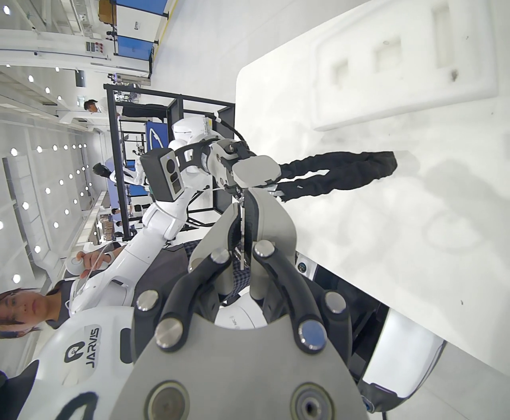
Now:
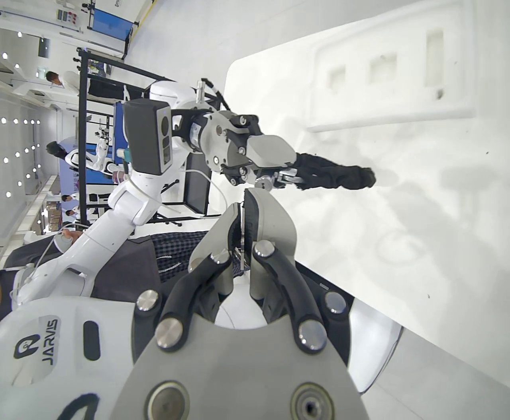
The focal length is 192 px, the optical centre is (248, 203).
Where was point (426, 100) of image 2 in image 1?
[440, 83]
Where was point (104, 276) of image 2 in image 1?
[144, 284]
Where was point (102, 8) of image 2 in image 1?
[124, 33]
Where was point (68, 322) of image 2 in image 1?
[108, 330]
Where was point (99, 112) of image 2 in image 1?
[134, 131]
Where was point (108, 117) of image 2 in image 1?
[142, 134]
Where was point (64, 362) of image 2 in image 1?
[103, 365]
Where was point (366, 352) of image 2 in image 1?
[406, 357]
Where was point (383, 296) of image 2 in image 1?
[411, 302]
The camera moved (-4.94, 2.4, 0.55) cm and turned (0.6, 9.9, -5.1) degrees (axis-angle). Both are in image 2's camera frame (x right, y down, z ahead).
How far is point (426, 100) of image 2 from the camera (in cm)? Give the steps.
In image 1: (440, 83)
Lens distortion: too large to triangulate
Depth by eye ~ 29.2 cm
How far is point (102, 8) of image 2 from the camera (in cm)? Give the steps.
In image 1: (124, 33)
Lens distortion: too large to triangulate
Depth by eye ~ 339.5 cm
